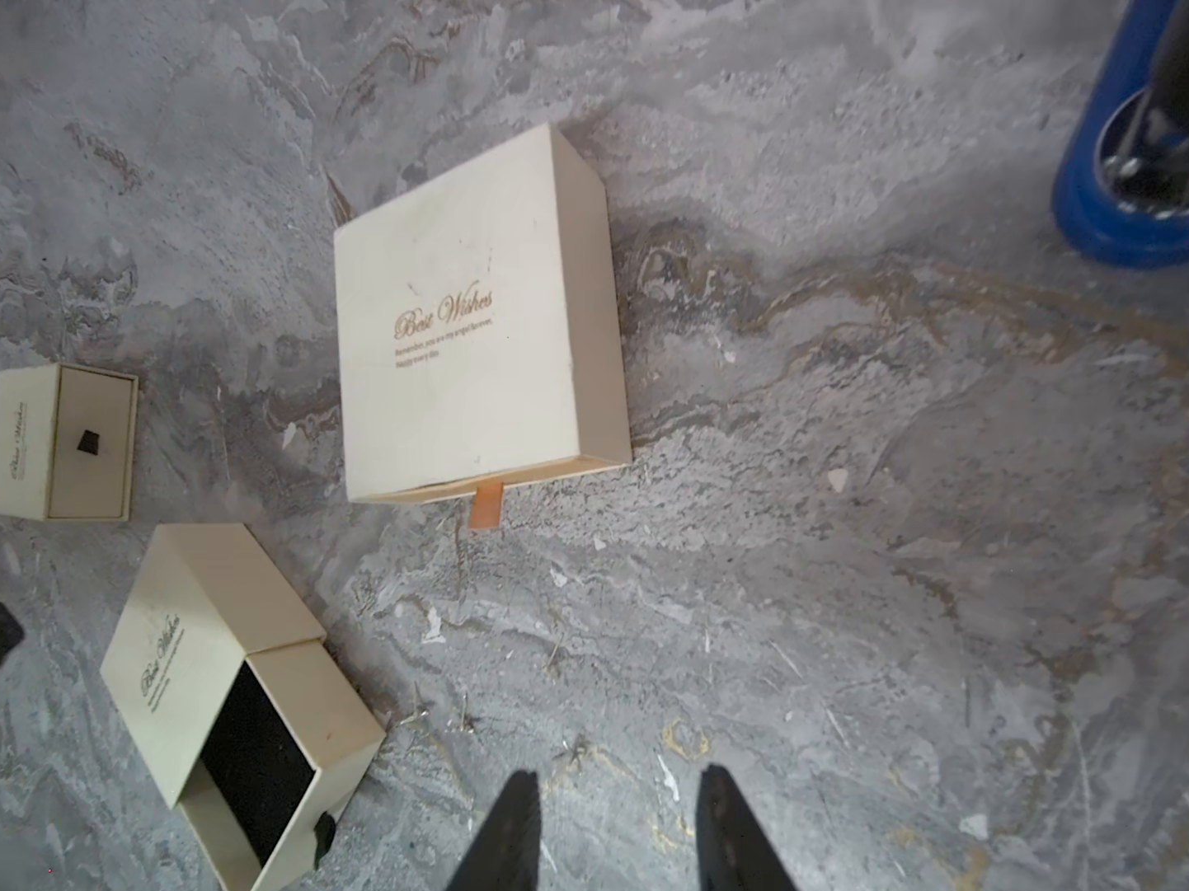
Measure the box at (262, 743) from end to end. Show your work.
True size ≈ 14.3 cm
Edge pixels: (146, 554), (325, 847)
Apparent size = √((325 − 146)² + (847 − 554)²) = 343 px
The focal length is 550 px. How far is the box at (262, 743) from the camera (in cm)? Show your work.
Distance = focal length × true size / apparent size = 550 × 14.3 / 343 = 22.9 cm
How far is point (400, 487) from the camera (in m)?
0.18
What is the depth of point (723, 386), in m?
0.17
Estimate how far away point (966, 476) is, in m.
0.14
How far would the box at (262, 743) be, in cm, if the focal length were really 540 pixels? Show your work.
Distance = focal length × true size / apparent size = 540 × 14.3 / 343 = 22.5 cm
